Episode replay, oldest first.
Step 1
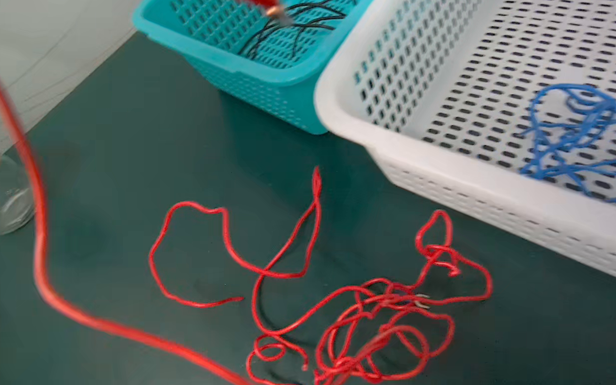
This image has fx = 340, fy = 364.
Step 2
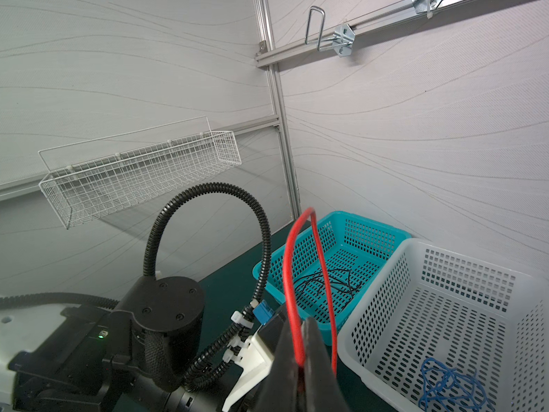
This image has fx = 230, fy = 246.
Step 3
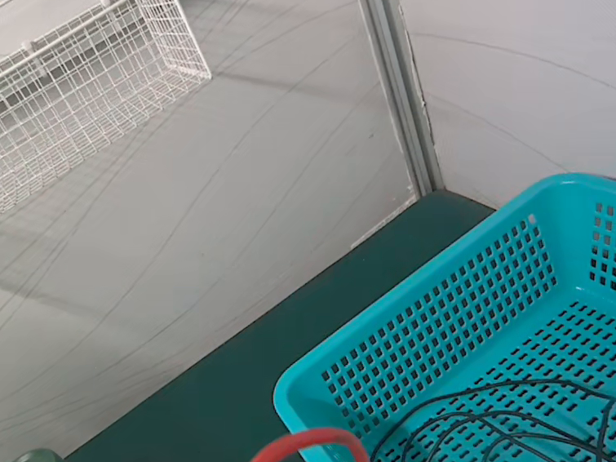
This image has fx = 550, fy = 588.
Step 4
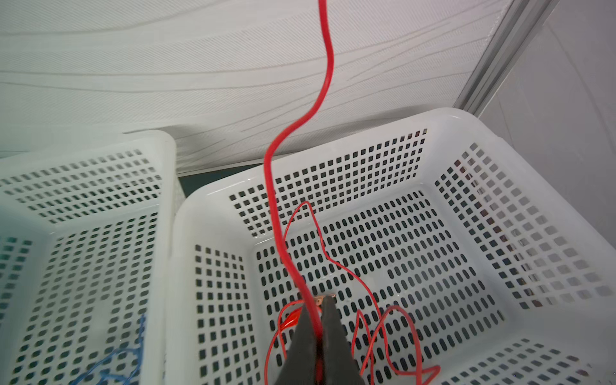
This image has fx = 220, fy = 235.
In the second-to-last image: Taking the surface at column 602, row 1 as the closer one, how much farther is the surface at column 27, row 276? Depth difference is 105 mm.
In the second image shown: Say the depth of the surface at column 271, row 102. Close to 830 mm.
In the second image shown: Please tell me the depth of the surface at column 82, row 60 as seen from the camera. About 545 mm.
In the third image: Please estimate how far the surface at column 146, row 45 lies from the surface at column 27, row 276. About 280 mm.
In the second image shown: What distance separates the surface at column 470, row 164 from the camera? 432 mm.
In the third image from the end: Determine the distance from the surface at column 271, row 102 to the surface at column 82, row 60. Looks like 497 mm.
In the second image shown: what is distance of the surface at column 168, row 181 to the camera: 686 mm, roughly.
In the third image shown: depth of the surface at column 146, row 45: Roughly 572 mm from the viewpoint.
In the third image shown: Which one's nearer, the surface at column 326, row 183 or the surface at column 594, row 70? Should be the surface at column 594, row 70.
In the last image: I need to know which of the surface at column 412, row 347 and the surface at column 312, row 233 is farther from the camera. the surface at column 312, row 233
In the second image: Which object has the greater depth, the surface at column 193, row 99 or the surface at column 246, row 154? The more distant is the surface at column 246, row 154.
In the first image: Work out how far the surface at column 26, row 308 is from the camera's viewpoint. That's 346 mm.
